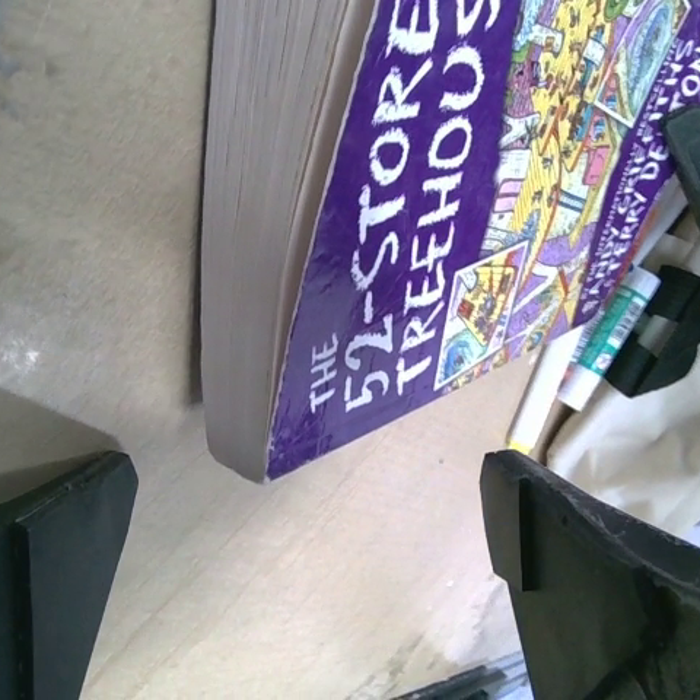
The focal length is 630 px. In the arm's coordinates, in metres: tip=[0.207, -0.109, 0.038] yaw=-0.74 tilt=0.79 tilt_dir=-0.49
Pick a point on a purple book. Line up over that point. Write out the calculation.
Purple book: pixel (502, 166)
Going straight down, the gripper lands at: (309, 458)
Gap right in the image ≈ 0.069 m
Gap up in the image ≈ 0.052 m
Image right, in the arm's axes = (cos(yaw), sin(yaw)) = (cos(-0.74), sin(-0.74)) = (0.738, -0.674)
Image up, in the arm's axes = (-sin(yaw), cos(yaw)) = (0.674, 0.738)
Move = gap right × image right + gap up × image up = 0.069 × (0.738, -0.674) + 0.052 × (0.674, 0.738) = (0.086, -0.008) m
Target = tip + move = (0.207, -0.109) + (0.086, -0.008) = (0.293, -0.117) m
Distance to move = √(0.086² + (-0.008)²) = 0.086 m
Lined up before the move (within 0.02 m)? 0.086 ≥ 0.02, so no
